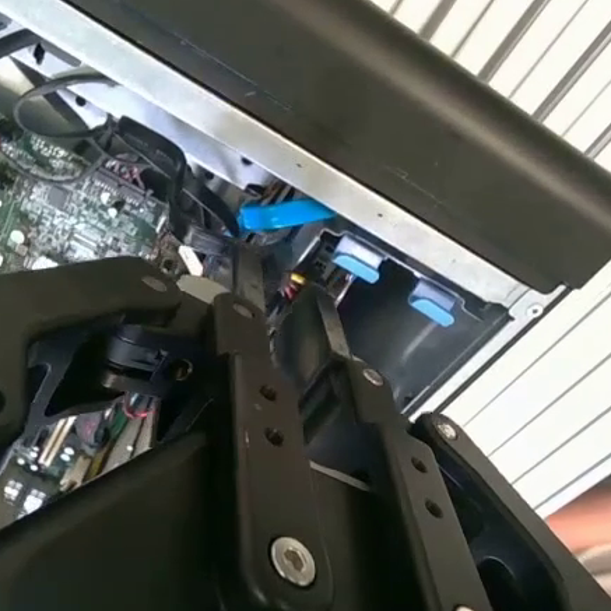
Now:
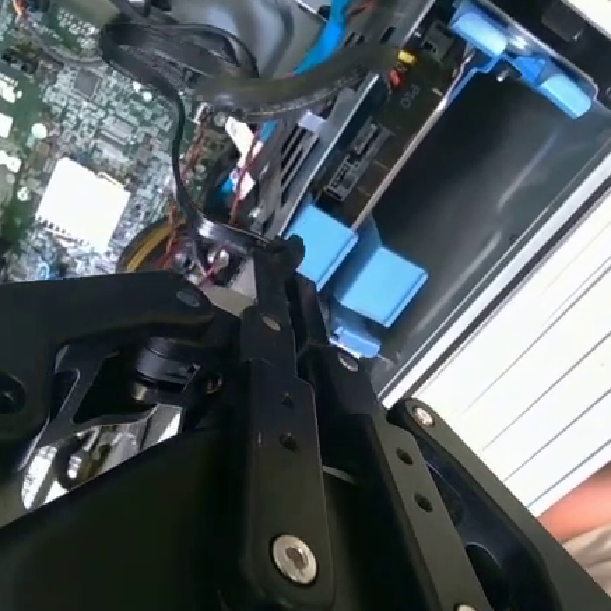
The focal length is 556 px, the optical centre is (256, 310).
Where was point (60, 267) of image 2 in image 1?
hidden
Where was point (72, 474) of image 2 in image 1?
hidden
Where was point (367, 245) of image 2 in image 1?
hidden
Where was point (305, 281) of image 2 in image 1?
hidden
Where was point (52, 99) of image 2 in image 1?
[28, 208]
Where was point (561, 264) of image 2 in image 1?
hidden
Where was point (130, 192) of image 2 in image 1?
hidden
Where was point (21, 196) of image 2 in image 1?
hidden
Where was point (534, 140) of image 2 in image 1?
hidden
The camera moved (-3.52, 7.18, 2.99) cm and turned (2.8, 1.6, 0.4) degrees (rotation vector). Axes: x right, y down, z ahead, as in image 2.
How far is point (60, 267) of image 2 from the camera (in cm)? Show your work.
Same point in image 1: hidden, so can't triangulate
Depth by eye ~ 35.6 cm
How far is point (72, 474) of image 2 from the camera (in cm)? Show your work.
Same point in image 1: hidden, so can't triangulate
Depth by eye ~ 39.4 cm
